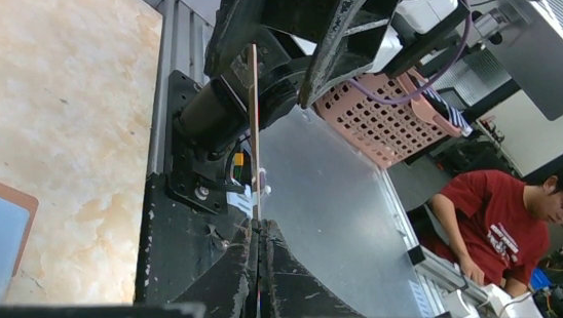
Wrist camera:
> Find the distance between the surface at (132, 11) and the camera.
Maybe 55.1 centimeters.
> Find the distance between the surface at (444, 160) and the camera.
Maybe 569.3 centimeters.
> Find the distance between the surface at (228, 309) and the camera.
Maybe 7.3 centimeters.
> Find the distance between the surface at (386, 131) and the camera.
Maybe 88.6 centimeters.
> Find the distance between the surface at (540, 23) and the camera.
Maybe 85.8 centimeters.
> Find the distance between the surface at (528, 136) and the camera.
Maybe 449.4 centimeters.
